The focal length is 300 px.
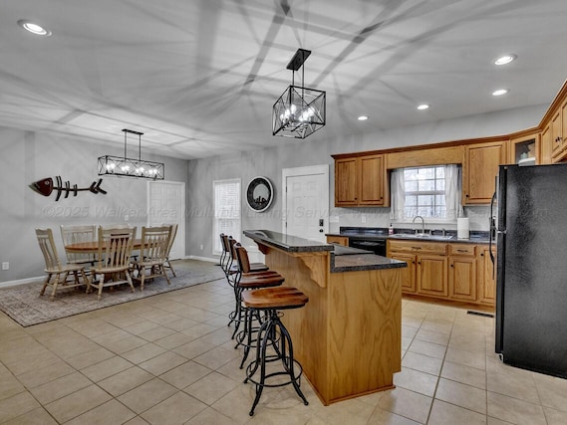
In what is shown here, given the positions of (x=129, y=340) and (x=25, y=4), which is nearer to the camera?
(x=25, y=4)

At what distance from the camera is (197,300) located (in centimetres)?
427

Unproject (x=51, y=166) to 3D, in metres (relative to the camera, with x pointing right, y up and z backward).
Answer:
(-4.24, 0.84, -5.59)

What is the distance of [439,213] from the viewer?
4411mm

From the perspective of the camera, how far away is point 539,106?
368 cm

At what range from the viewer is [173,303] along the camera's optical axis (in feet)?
13.6

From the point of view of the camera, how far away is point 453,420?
1.75m

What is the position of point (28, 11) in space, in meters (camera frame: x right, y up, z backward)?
(-1.77, 1.40, -2.13)

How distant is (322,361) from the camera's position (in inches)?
77.4

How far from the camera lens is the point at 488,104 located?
3695mm

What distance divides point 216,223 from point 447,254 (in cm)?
530

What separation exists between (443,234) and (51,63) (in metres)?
5.07

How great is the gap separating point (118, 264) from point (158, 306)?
1.13 meters

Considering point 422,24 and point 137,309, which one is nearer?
point 422,24

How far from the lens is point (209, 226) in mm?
7585

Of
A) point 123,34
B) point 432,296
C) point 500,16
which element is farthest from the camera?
point 432,296

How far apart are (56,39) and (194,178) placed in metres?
5.44

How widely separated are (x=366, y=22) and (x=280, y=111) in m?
0.97

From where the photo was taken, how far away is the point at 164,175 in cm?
740

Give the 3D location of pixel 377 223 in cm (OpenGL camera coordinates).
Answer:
(159, -18, -492)

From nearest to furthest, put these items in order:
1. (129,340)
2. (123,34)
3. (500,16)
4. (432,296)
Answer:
(500,16) < (123,34) < (129,340) < (432,296)

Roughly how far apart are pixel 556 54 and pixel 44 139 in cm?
735

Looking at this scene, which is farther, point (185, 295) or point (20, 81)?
point (185, 295)
